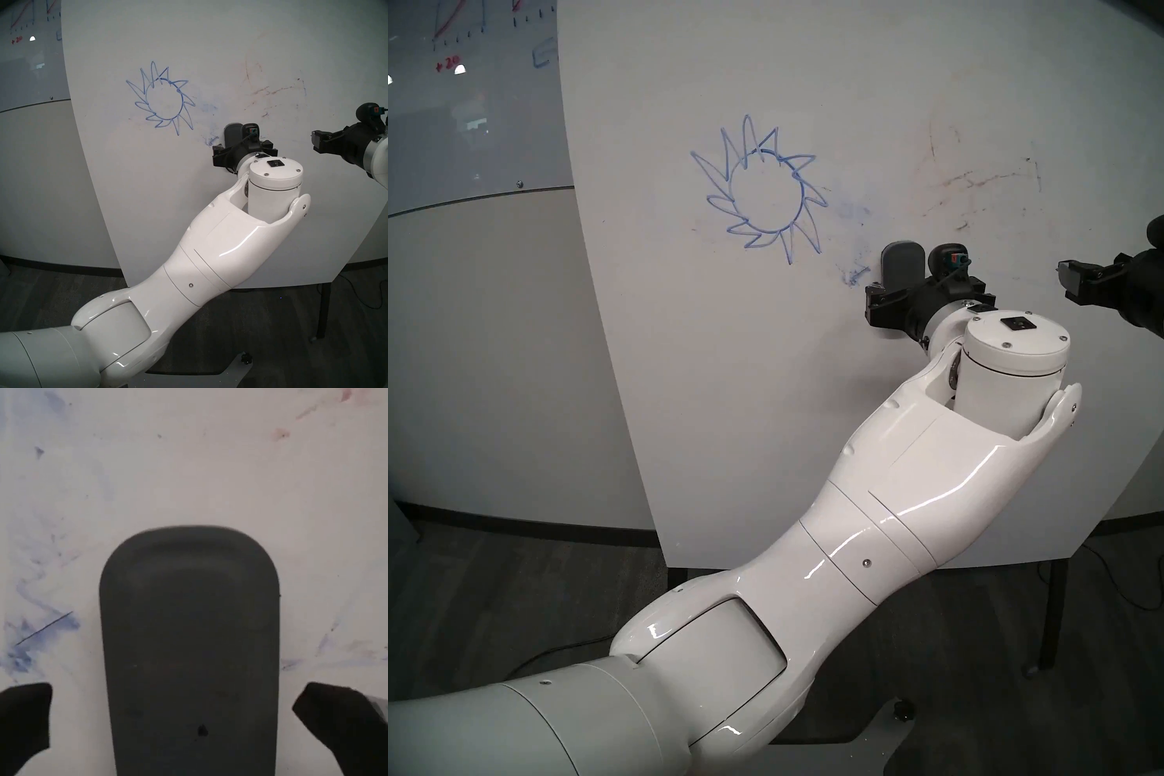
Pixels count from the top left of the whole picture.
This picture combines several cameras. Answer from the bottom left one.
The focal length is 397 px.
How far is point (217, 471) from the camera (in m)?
0.14
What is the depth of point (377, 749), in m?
0.08
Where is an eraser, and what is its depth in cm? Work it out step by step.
Position in the image: (188, 684)
Edges: (107, 688), (278, 681)
Span in pixels = √((278 − 107)² + (688 − 681)²) = 171 px
Physical span ≈ 5.9 cm
Distance = focal length × physical span ÷ span in pixels = 397 × 5.9 ÷ 171 = 13.7 cm
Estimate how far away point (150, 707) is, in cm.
13.5
